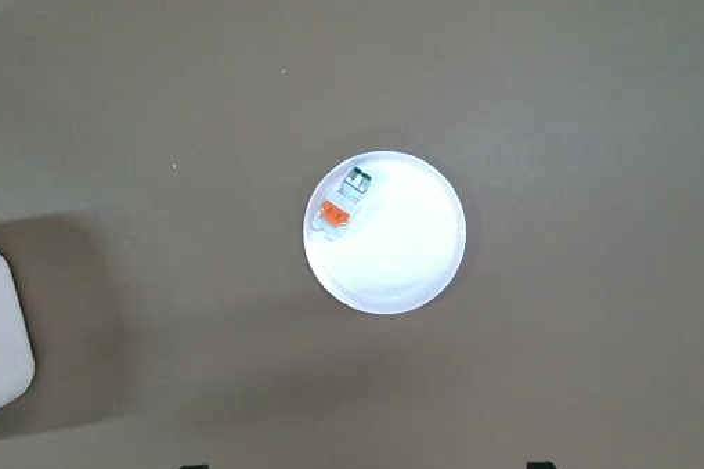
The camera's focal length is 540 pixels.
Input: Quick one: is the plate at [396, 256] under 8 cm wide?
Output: nope
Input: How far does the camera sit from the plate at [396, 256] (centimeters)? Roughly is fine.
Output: 63 cm
